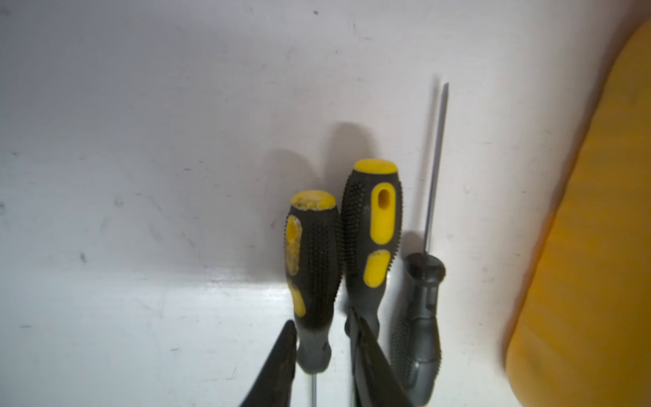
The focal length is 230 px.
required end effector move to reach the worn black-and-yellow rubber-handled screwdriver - Left: 0.5 centimeters, up: 2.6 centimeters, forward: 0.6 centimeters
